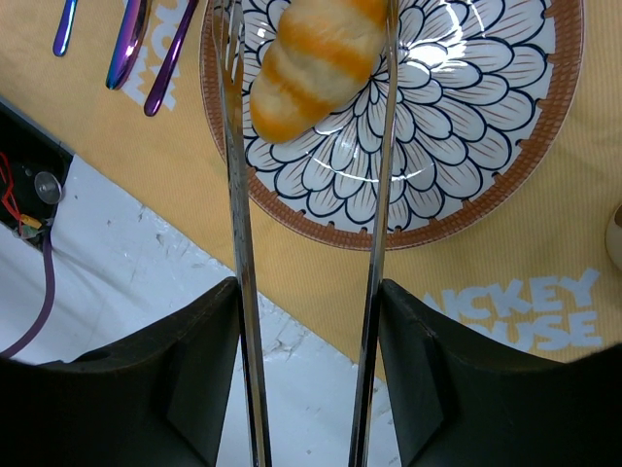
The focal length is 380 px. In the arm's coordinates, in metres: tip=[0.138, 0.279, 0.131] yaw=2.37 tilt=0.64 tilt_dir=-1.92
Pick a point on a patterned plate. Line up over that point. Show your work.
Patterned plate: at (466, 146)
Where the gripper would land: (358, 219)
Error right in the image ≈ 0.061 m
Error up in the image ≈ 0.046 m
Image right, in the arm's axes = (cos(yaw), sin(yaw)) = (cos(2.37), sin(2.37)) = (-0.717, 0.697)
Image up, in the arm's axes = (-sin(yaw), cos(yaw)) = (-0.697, -0.717)
Move = error right · image right + error up · image up = 0.061 · (-0.717, 0.697) + 0.046 · (-0.697, -0.717) = (-0.076, 0.010) m
Goal = tip + move = (0.138, 0.279) + (-0.076, 0.010) = (0.062, 0.289) m
Distance to move = √((-0.076)² + 0.010²) = 0.077 m
Lined up before moving (within 0.02 m)? 0.077 ≥ 0.02, so no
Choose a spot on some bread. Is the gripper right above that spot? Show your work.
Bread: at (316, 63)
Where the gripper would land: (358, 219)
Error right in the image ≈ -0.020 m
Error up in the image ≈ 0.091 m
Image right, in the arm's axes = (cos(yaw), sin(yaw)) = (cos(2.37), sin(2.37)) = (-0.717, 0.697)
Image up, in the arm's axes = (-sin(yaw), cos(yaw)) = (-0.697, -0.717)
Move = error right · image right + error up · image up = -0.020 · (-0.717, 0.697) + 0.091 · (-0.697, -0.717) = (-0.049, -0.079) m
Goal = tip + move = (0.138, 0.279) + (-0.049, -0.079) = (0.089, 0.200) m
Distance to move = √((-0.049)² + (-0.079)²) = 0.093 m
Lined up (within 0.02 m)? 0.093 ≥ 0.02, so no
